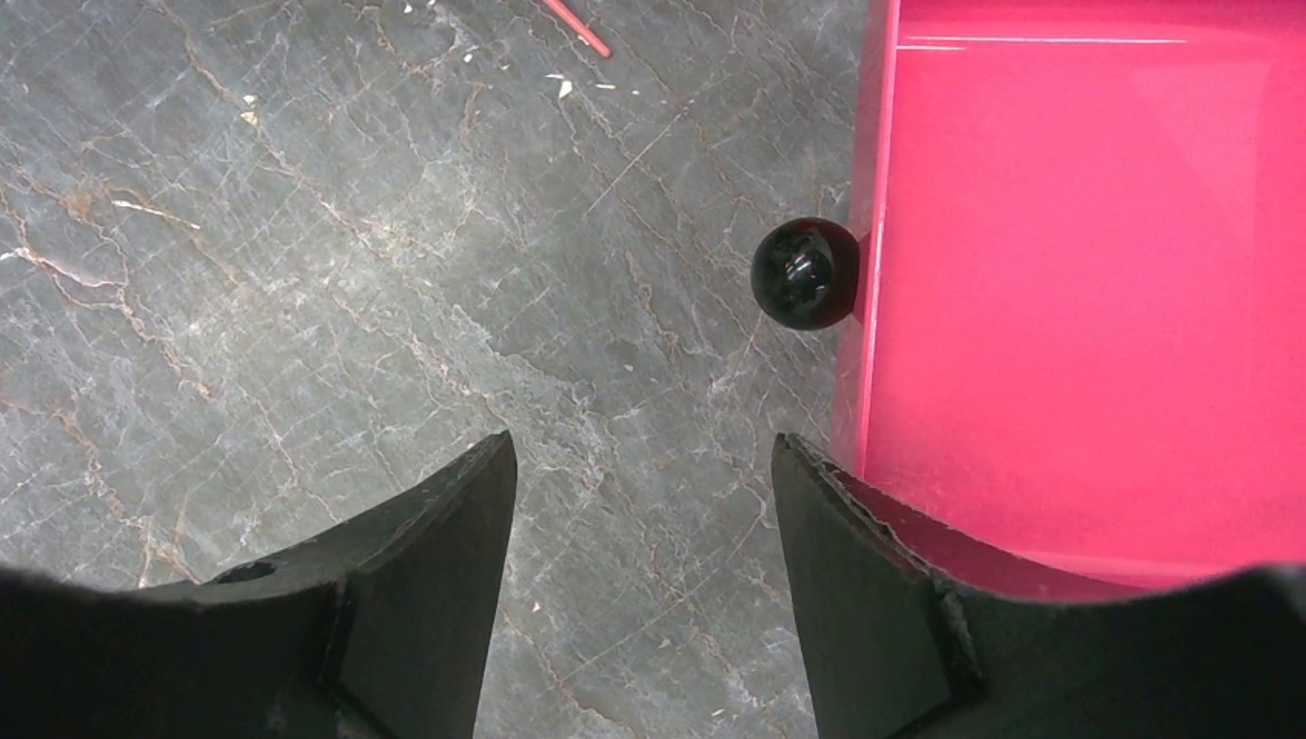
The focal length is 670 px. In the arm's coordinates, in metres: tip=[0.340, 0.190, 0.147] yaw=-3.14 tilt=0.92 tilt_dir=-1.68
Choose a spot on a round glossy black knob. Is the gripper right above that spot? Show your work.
Round glossy black knob: at (804, 260)
Spot straight below the gripper: (599, 419)
Error right in the image ≈ 0.045 m
Error up in the image ≈ 0.046 m
Image right, in the arm's axes = (cos(yaw), sin(yaw)) = (cos(-3.14), sin(-3.14)) = (-1.000, -0.002)
Image up, in the arm's axes = (-sin(yaw), cos(yaw)) = (0.002, -1.000)
Move = error right * image right + error up * image up = 0.045 * (-1.000, -0.002) + 0.046 * (0.002, -1.000) = (-0.045, -0.046) m
Target = tip + move = (0.340, 0.190) + (-0.045, -0.046) = (0.295, 0.144) m
Distance to move = sqrt((-0.045)^2 + (-0.046)^2) = 0.064 m
Lined up (within 0.02 m)? 0.064 >= 0.02, so no
